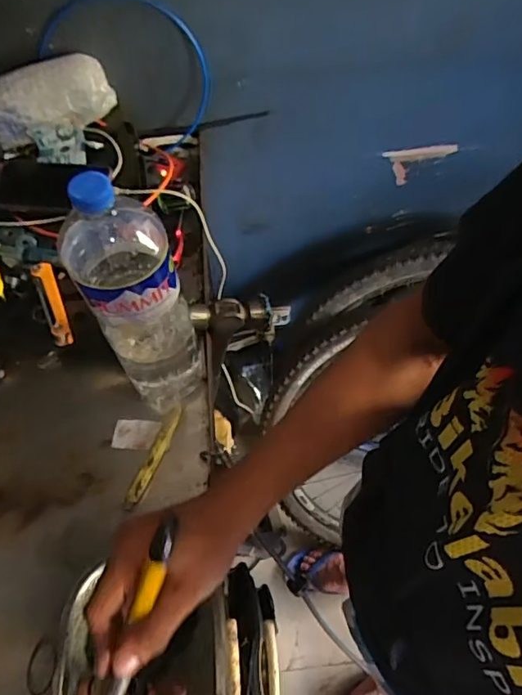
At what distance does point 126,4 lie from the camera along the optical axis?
2.309ft

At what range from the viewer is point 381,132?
0.921 m

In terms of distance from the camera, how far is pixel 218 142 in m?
0.890

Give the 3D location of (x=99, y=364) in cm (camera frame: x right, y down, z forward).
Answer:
(-20.1, 2.2, 66.7)

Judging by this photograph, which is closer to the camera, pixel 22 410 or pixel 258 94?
pixel 22 410

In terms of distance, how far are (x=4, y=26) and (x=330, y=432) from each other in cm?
68.1

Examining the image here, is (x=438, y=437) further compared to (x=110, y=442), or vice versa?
(x=110, y=442)

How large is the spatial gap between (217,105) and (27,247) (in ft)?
1.201

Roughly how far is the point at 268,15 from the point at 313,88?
0.416 ft

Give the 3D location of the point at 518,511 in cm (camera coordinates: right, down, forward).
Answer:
(12.3, 7.8, 24.4)

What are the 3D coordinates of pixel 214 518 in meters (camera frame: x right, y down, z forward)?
(-0.034, 0.129, 0.393)

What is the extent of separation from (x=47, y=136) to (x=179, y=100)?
0.198 meters

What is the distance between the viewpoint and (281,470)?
41.5 centimetres

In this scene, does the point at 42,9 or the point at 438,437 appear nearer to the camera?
the point at 438,437

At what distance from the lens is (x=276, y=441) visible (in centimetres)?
42.9

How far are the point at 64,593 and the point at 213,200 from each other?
2.316 ft

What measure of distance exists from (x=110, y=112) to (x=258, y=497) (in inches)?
25.37

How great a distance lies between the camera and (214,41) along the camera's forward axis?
802 mm

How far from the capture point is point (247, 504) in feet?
1.320

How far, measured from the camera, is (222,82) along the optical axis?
790 millimetres

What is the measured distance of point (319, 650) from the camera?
1.227m

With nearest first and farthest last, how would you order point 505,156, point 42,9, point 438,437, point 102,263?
1. point 438,437
2. point 102,263
3. point 42,9
4. point 505,156

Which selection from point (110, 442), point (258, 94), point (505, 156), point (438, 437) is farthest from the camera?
point (505, 156)
